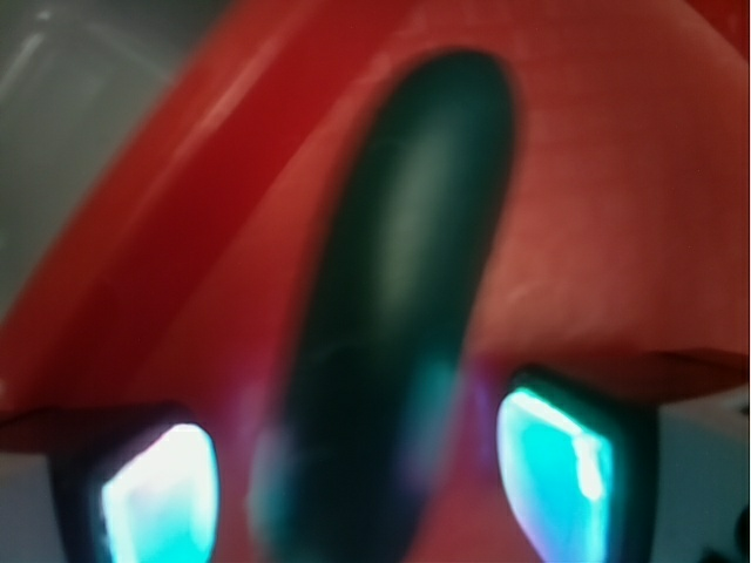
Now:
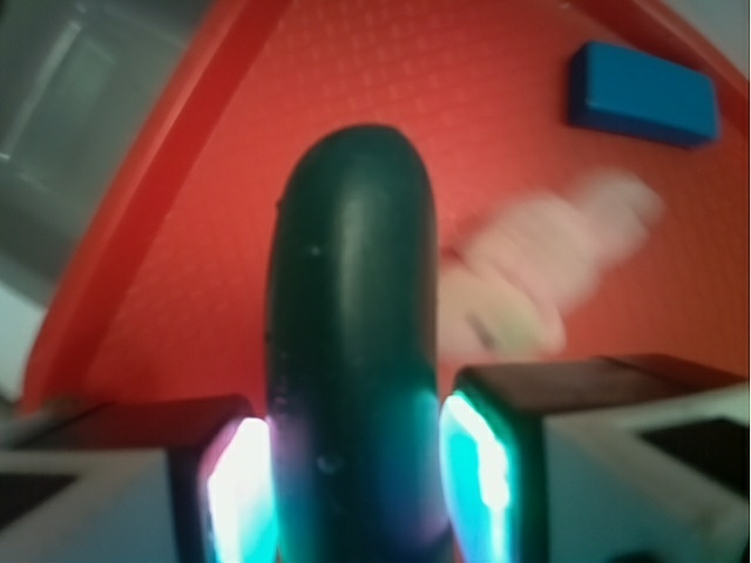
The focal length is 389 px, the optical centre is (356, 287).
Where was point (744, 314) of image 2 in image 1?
out of view
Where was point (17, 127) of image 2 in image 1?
out of view
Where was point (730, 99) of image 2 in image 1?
out of view
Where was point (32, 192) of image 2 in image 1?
out of view
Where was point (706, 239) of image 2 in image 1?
out of view
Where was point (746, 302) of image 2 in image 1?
out of view
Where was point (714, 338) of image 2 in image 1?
out of view
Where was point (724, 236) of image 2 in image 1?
out of view
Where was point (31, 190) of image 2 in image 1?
out of view
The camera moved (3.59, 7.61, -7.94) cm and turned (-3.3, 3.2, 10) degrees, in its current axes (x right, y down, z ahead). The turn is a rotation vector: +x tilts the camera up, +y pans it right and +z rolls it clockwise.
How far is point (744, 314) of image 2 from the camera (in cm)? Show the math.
Match in image 1: out of view, so can't triangulate
Estimated depth ≈ 15.8 cm
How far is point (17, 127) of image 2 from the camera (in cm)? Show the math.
Match in image 1: out of view, so can't triangulate
Estimated depth ≈ 17.5 cm
